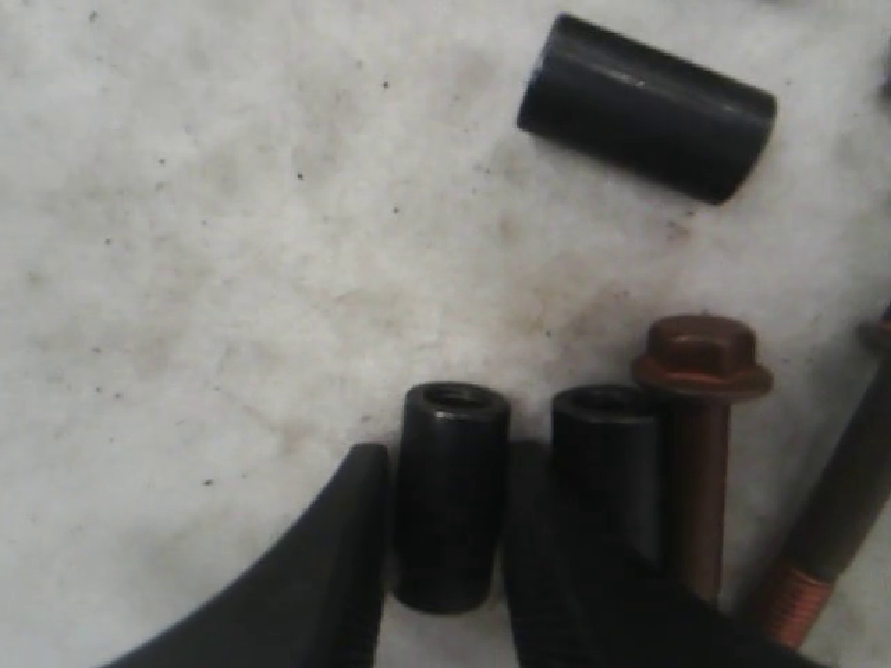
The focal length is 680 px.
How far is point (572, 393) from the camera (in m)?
0.113
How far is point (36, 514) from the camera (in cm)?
13.0
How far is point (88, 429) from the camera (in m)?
0.127
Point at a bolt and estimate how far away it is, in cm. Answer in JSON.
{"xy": [699, 404], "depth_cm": 10.3}
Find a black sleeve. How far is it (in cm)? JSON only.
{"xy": [448, 493], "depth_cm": 10.7}
